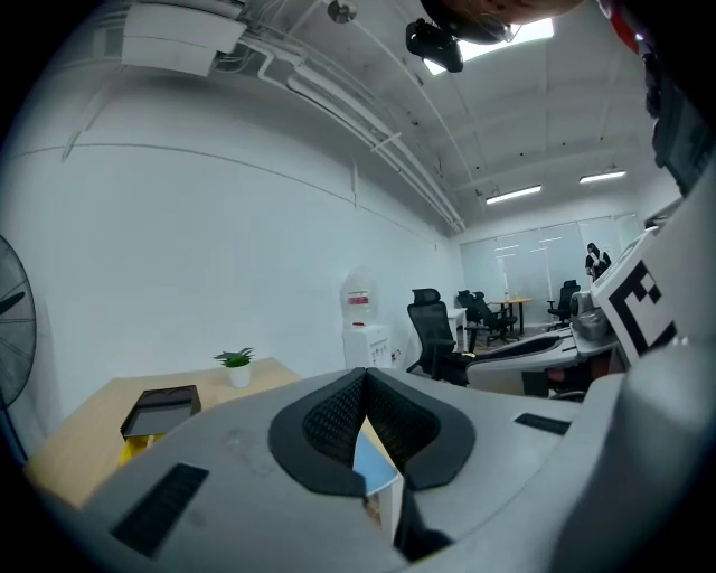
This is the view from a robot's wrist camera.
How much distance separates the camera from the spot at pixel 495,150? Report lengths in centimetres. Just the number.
226.0
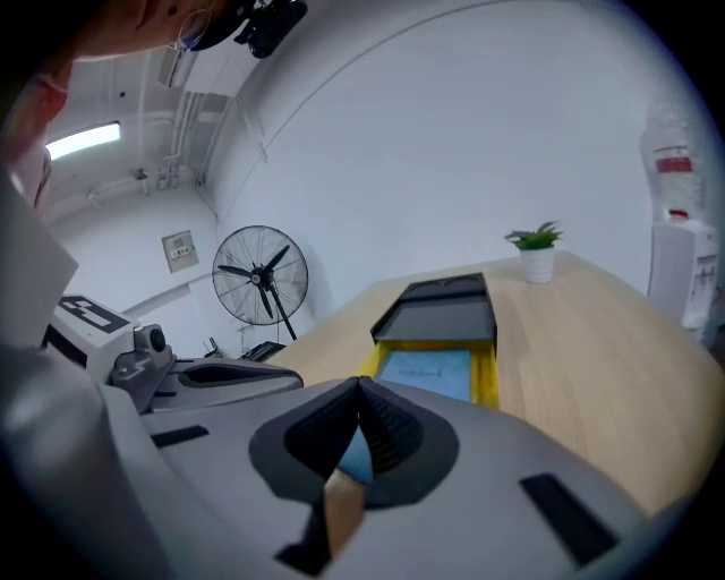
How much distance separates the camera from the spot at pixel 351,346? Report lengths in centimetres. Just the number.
41.8
